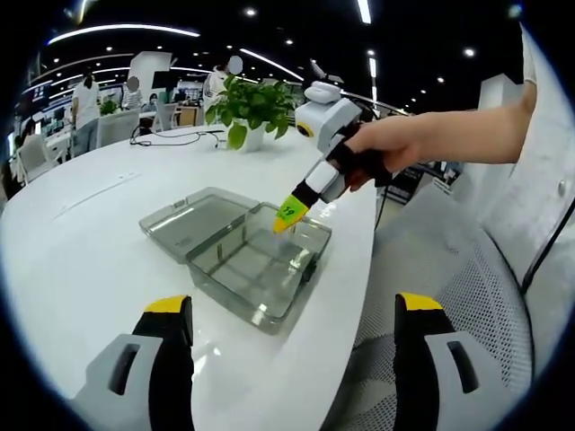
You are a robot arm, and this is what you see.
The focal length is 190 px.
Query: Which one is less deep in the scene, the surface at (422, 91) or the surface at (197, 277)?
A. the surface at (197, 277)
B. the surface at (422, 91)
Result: A
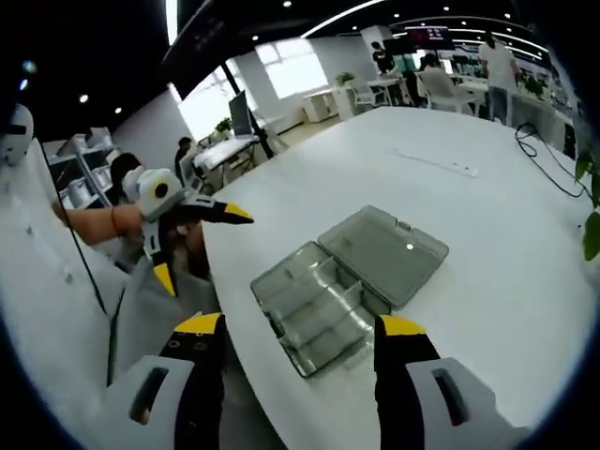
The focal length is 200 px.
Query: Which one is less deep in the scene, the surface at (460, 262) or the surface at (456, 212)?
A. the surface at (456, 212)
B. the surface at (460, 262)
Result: B
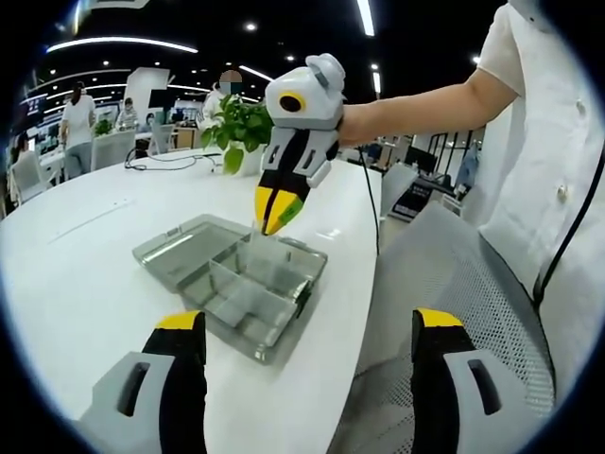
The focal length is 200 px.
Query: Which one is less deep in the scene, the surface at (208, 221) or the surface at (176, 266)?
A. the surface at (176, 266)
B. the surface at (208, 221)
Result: A
